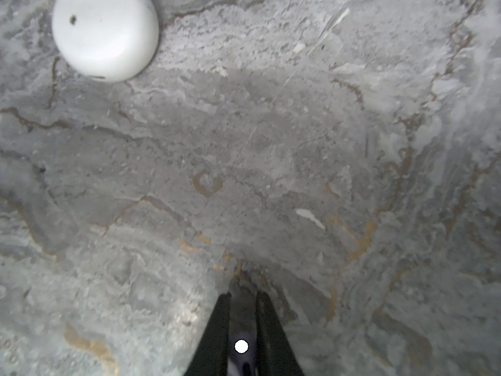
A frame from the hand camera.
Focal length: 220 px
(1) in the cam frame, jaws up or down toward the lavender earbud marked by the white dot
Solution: Down
